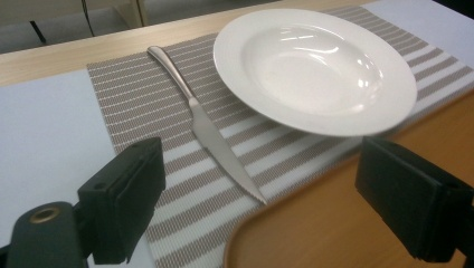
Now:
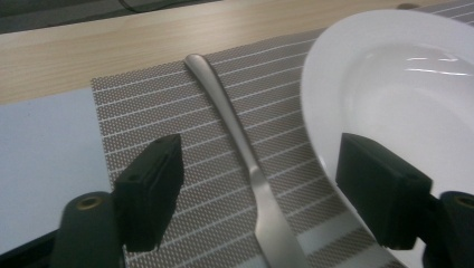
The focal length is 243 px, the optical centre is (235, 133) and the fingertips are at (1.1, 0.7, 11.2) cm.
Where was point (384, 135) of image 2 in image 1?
[275, 76]
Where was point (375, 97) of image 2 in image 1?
[269, 60]
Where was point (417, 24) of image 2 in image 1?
[286, 15]
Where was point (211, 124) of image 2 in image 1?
[166, 81]
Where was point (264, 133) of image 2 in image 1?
[199, 84]
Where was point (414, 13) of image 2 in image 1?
[283, 10]
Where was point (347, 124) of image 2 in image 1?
[248, 73]
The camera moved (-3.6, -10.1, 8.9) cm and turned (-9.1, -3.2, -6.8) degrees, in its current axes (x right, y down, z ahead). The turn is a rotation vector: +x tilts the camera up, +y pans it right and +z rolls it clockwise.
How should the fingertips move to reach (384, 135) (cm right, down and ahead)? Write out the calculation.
Match in image 1: (275, 76)
Lens distortion: small
Without the rotation = (275, 76) rotated by (9.1, 3.2, 6.8) degrees = (301, 39)
Parallax in y = 39 - 135 = -96 px
Pixels from centre = 39 - 133 = -94 px
Depth = (focal length × move down - pixels from centre × move ahead) / parallax = (243 × (-10.1) - (-94) × 8.9) / (-96) = (-2454.3 - (-836.6)) / (-96) = -1617.7 / (-96) = 16.9 cm
Right of the camera = (x - centre x) × depth / focal length = (384 - 235) × 16.9 / 243 = 10.4 cm
Down from the camera = (y - centre y) × depth / focal length = (135 - 133) × 16.9 / 243 = 0.1 cm
From the fingertips = (right, down, depth) - fingertips = (10.4, 0.1, 16.9) - (1.1, 0.7, 11.2) = (9.3, -0.6, 5.7) cm
If I closed now, would that point be between the fingertips? no
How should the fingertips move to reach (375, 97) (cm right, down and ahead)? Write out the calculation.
Match in image 1: (269, 60)
Lens distortion: small
Without the rotation = (269, 60) rotated by (9.1, 3.2, 6.8) degrees = (297, 20)
Parallax in x = 297 - 375 = -78 px
Pixels from centre = 297 - 235 = 62 px
Depth = (focal length × move right - pixels from centre × move ahead) / parallax = (243 × (-3.6) - 62 × 8.9) / (-78) = (-874.8 - 551.8) / (-78) = -1426.6 / (-78) = 18.3 cm
Right of the camera = (x - centre x) × depth / focal length = (375 - 235) × 18.3 / 243 = 10.5 cm
Down from the camera = (y - centre y) × depth / focal length = (97 - 133) × 18.3 / 243 = -2.7 cm
From the fingertips = (right, down, depth) - fingertips = (10.5, -2.7, 18.3) - (1.1, 0.7, 11.2) = (9.4, -3.4, 7.1) cm
If I closed now, would that point be between the fingertips? no
